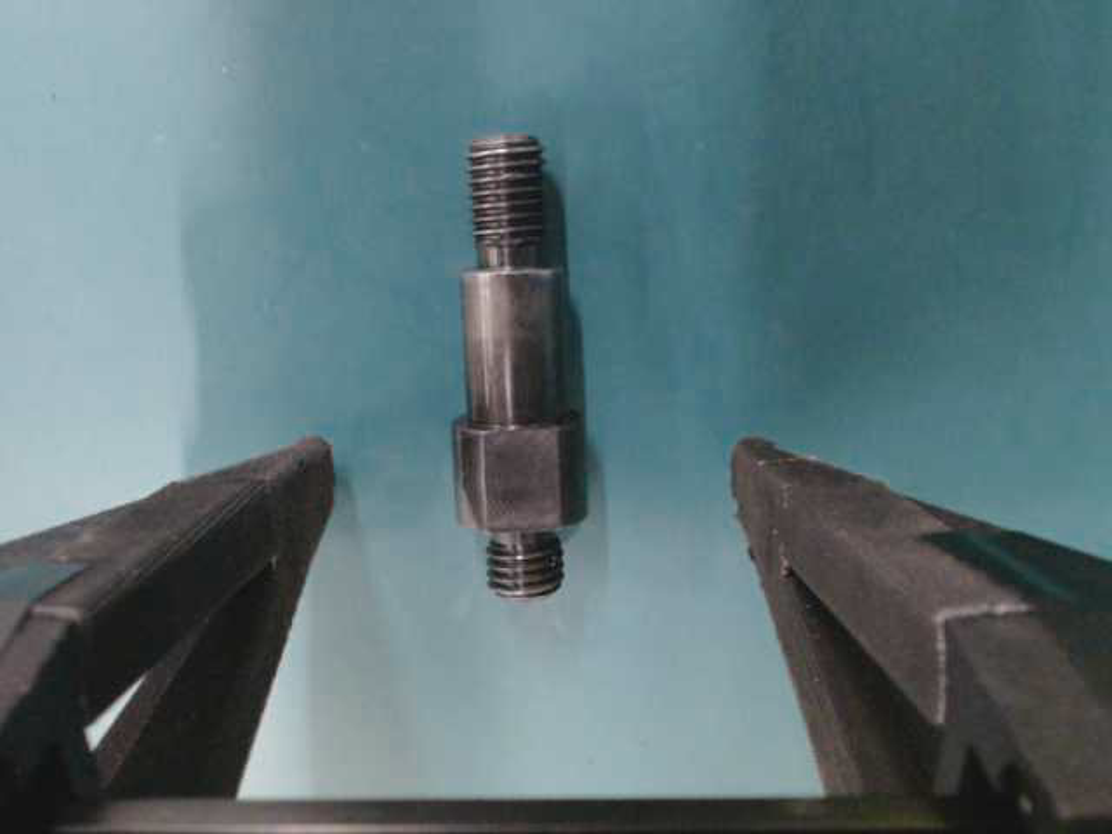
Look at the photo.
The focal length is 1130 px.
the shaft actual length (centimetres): 6.4
